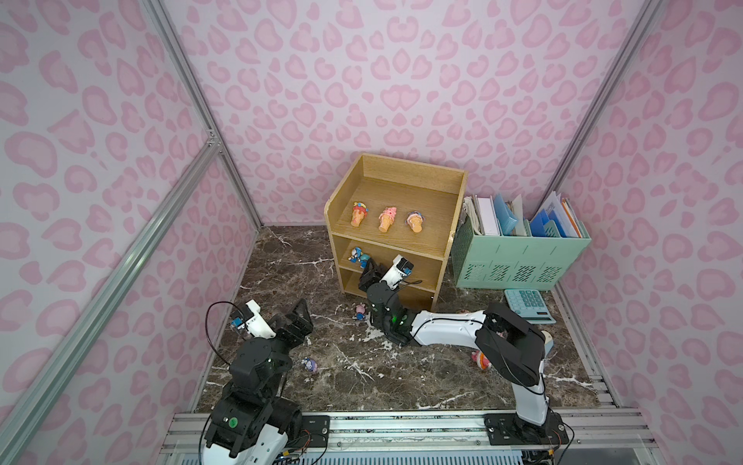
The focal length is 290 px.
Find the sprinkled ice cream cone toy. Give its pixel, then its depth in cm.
(360, 211), 77.2 cm
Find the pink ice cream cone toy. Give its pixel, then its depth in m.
(386, 218), 0.757 m
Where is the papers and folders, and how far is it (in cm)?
(492, 215), 88.1 cm
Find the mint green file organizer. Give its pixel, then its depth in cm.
(480, 261), 90.9 cm
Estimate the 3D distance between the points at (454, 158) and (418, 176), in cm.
27.5
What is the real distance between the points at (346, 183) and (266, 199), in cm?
54.9
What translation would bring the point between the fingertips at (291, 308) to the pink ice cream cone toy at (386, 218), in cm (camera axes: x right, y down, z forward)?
23.1, -22.4, 5.0
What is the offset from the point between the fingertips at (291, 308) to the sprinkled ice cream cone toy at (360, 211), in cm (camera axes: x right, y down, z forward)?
16.3, -24.5, 6.6
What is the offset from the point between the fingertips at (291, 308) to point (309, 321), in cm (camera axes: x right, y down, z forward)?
5.9, 1.3, -6.7
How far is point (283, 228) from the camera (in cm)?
123.3
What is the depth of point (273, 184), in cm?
112.3
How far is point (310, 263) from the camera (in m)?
1.112
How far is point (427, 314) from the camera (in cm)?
64.7
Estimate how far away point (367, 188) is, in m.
0.895
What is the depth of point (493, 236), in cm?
82.6
